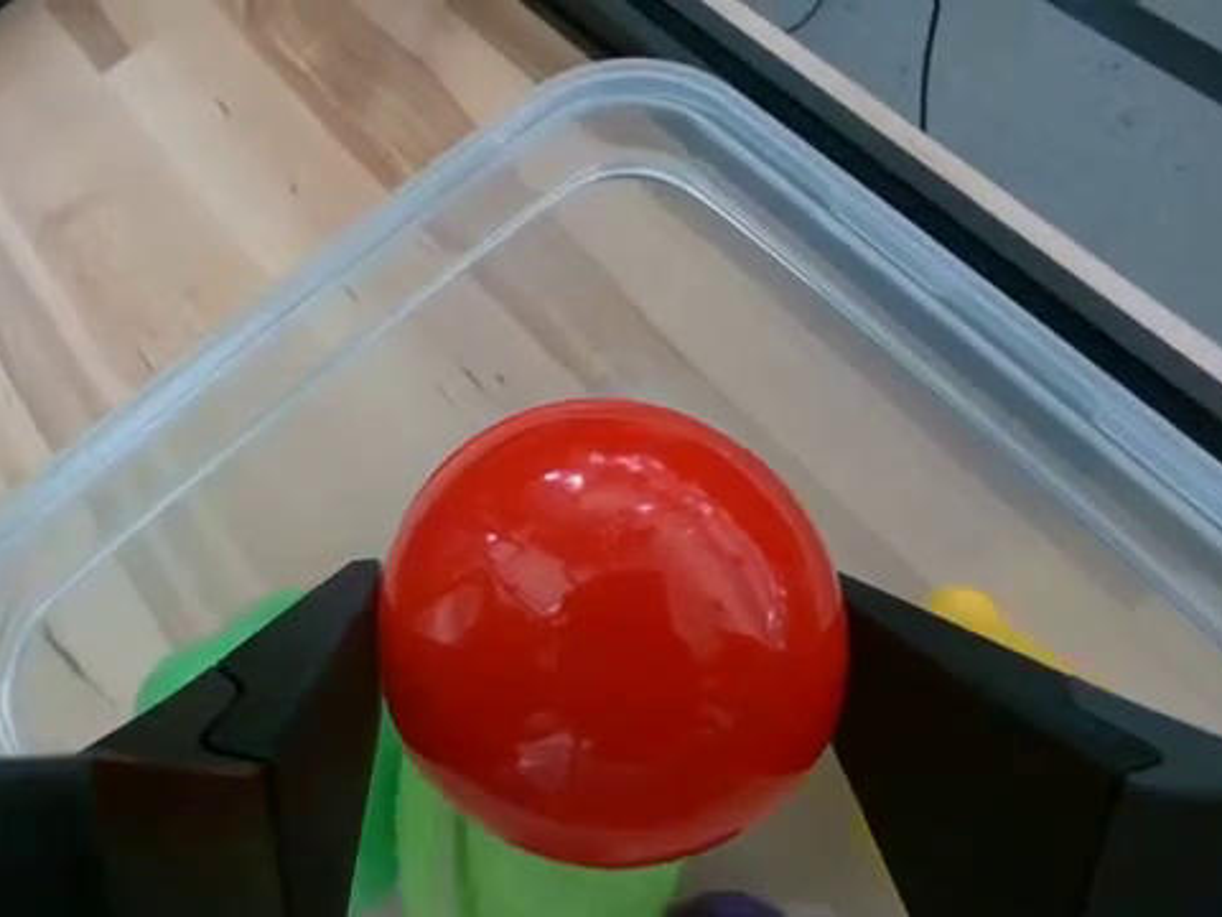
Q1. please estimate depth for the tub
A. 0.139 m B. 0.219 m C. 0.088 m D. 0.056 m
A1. A. 0.139 m

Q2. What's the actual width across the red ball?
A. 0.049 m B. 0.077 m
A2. A. 0.049 m

